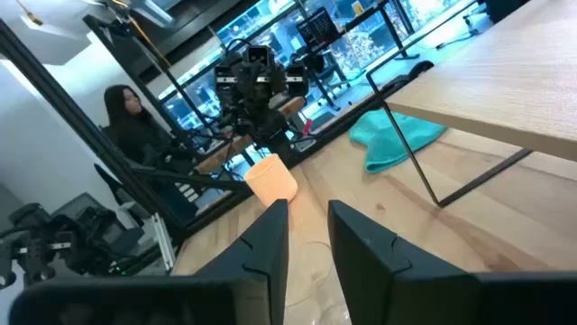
What distance is the spot at pixel (436,229) from the camera at?
about 0.320 m

Give me the range from the camera to the spot at pixel (311,153).
about 0.774 m

Quick one: how much further out is the spot at pixel (374,136) than the spot at pixel (554,238)?
about 0.306 m

which one is more distant the spot at pixel (200,149) or the spot at pixel (543,73)
the spot at pixel (200,149)

